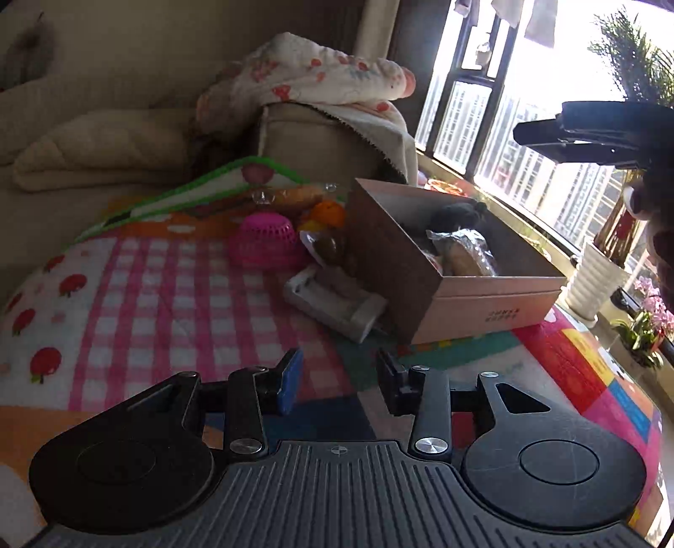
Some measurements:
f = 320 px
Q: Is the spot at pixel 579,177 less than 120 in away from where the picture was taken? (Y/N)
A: Y
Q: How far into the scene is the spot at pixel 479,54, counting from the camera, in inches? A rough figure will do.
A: Around 80 in
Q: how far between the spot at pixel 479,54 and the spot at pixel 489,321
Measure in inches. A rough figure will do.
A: Around 114 in
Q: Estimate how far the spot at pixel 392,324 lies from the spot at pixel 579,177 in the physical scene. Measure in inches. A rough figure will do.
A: Around 93 in
